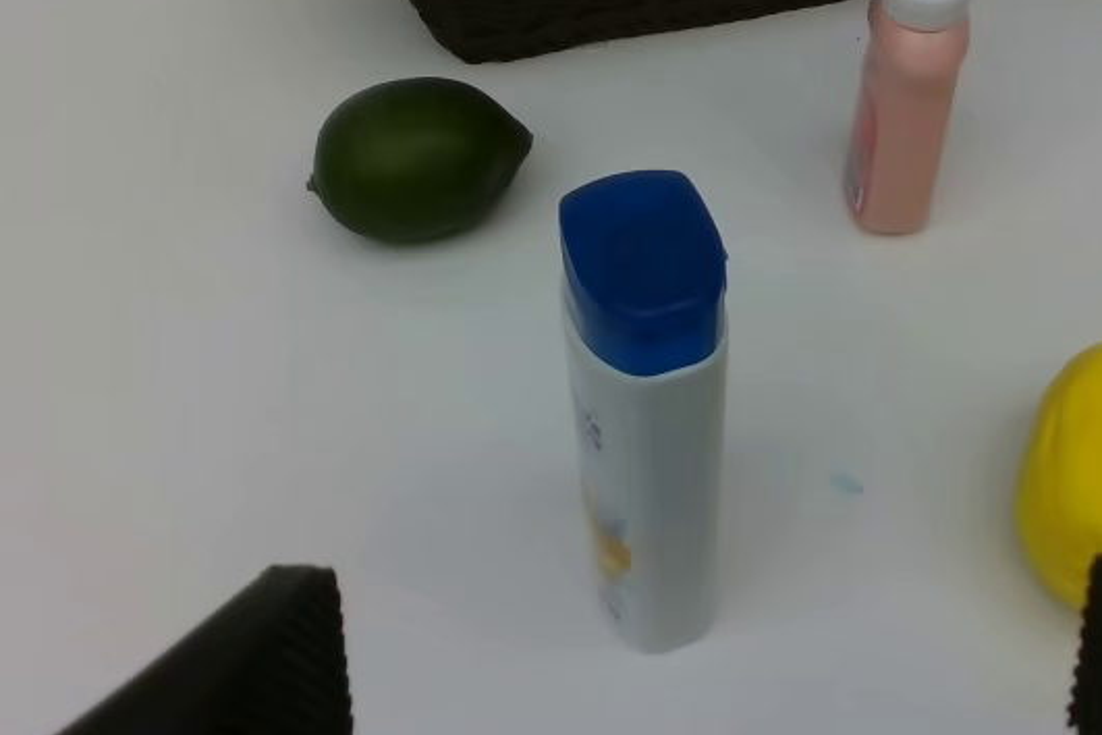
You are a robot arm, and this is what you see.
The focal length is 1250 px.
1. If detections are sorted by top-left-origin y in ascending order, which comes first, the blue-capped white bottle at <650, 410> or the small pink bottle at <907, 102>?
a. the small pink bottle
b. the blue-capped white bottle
a
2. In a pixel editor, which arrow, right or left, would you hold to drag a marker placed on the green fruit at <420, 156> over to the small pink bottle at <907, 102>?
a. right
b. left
a
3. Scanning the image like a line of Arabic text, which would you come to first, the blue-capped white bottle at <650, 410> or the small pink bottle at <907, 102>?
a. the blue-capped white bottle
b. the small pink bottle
b
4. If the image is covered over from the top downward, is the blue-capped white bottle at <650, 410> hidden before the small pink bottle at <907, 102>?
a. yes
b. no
b
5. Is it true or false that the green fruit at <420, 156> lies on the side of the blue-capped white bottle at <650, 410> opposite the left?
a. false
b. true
a
